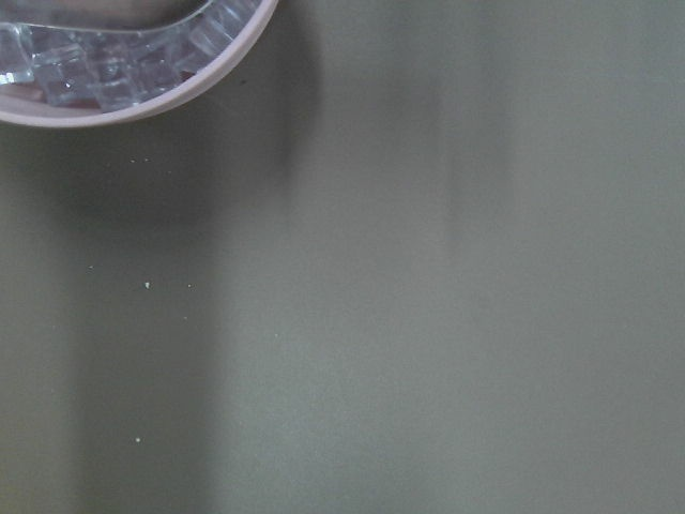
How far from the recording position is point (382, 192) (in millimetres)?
299

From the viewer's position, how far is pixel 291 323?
306 mm

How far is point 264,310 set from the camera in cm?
30.5

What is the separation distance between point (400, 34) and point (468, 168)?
0.09 meters

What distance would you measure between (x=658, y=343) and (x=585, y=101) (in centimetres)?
15.8

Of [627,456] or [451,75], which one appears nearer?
[451,75]

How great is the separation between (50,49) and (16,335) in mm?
174

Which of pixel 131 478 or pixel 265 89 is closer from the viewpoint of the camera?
pixel 265 89

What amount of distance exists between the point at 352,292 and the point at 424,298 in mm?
45

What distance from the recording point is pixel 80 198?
0.966 feet

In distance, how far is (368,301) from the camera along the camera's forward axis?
1.003 ft

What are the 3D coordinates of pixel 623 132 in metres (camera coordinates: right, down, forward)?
(0.168, -0.074, 0.298)

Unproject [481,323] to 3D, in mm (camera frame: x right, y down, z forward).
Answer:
(86, 43, 309)

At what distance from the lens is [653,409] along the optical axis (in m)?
0.32

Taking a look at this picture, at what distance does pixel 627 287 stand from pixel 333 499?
0.23 m

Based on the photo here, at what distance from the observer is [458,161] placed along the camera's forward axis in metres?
0.30

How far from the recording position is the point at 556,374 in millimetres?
313

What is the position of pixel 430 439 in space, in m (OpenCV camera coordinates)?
(0.055, 0.118, 0.316)

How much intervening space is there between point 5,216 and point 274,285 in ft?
0.54

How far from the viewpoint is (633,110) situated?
297 mm
